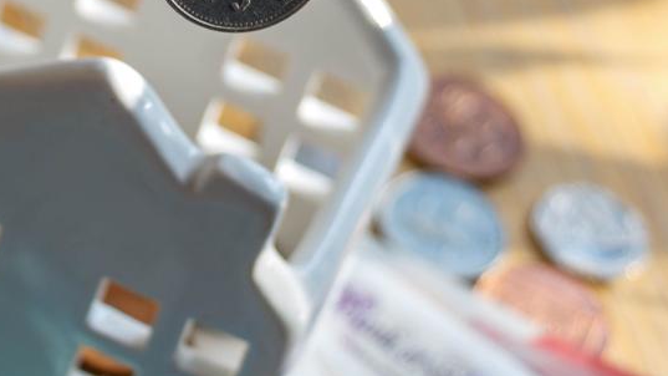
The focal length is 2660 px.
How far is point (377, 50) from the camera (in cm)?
40.6
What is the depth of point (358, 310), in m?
0.437
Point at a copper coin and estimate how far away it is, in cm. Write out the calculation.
Location: (550, 303)
Edge pixels: (488, 269), (610, 335)
Apparent size = √((610 − 488)² + (335 − 269)²) = 139 px
Physical size ≈ 2.3 cm
Distance from the camera = focal length × physical size / apparent size = 2660 × 2.3 / 139 = 44.0 cm
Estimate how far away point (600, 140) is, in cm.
47.3
